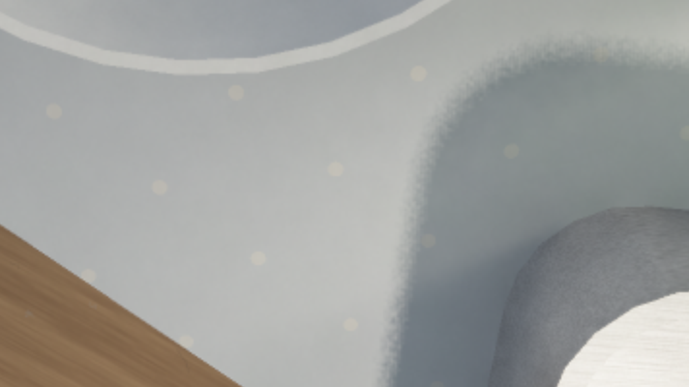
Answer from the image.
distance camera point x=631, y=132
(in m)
0.288
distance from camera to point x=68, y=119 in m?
0.277
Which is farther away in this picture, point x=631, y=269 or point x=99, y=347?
point x=99, y=347
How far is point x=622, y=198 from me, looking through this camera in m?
0.295
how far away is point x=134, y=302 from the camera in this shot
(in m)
0.298
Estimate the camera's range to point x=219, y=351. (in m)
0.306
